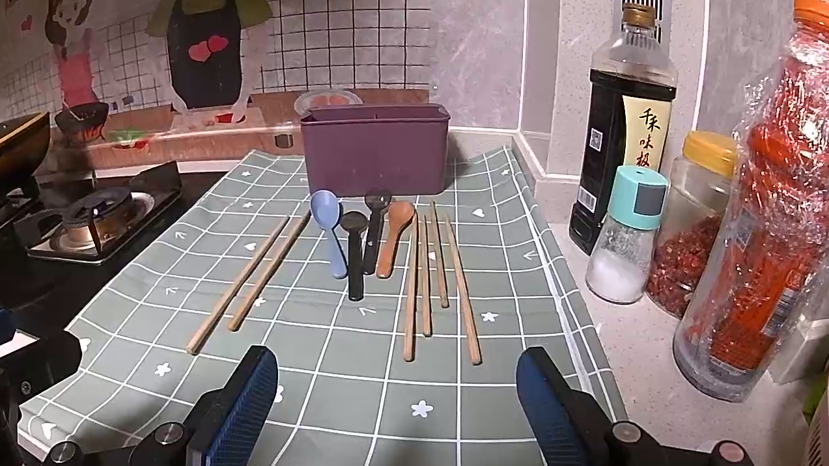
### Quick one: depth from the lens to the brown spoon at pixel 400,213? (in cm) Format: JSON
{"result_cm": 45.7}

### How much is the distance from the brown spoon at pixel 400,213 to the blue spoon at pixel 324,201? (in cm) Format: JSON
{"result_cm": 8.9}

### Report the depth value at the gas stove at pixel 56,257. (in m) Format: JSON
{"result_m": 0.386}

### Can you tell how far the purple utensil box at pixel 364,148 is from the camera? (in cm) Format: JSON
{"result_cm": 48.6}

